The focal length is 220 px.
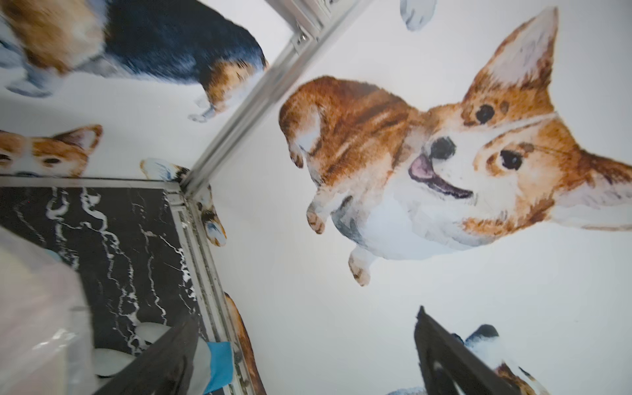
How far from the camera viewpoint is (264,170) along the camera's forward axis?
1.425 feet

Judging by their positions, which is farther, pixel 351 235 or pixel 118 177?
pixel 118 177

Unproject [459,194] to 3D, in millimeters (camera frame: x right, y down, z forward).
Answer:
(181, -7, 262)

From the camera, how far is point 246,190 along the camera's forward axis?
18.16 inches

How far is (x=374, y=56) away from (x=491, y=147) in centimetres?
18.5

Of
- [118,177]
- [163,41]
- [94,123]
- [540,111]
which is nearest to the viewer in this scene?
[540,111]

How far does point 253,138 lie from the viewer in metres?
0.448

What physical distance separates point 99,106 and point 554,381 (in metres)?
0.618

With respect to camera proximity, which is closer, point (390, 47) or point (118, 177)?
point (390, 47)

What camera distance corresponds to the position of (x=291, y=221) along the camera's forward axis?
40.3 cm

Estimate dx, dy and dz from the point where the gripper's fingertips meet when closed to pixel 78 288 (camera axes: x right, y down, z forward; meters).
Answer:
(-0.142, 0.001, 0.042)

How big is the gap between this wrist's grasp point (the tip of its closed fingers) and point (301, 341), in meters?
0.350

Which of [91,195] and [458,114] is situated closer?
[458,114]

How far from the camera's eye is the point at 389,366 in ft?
1.015

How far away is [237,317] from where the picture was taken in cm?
47.8

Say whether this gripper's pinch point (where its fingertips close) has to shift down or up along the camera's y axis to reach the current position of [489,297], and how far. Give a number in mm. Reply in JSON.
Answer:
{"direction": "down", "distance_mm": 51}

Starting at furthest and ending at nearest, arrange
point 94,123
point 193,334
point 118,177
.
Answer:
point 118,177
point 94,123
point 193,334

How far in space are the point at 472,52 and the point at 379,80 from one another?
10.4cm

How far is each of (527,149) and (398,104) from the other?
5.67 inches

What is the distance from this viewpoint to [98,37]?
0.818 feet

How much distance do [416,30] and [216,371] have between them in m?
0.564

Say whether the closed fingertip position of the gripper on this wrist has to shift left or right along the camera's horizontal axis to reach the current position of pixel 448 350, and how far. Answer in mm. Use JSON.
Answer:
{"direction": "right", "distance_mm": 48}

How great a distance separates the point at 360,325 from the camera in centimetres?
33.4

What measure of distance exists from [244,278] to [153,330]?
0.558 feet

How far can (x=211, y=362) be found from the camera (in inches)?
14.78

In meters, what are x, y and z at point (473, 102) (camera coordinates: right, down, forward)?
(0.191, -0.105, 0.252)

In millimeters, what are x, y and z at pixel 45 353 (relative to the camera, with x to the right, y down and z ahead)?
(-137, 75, 116)
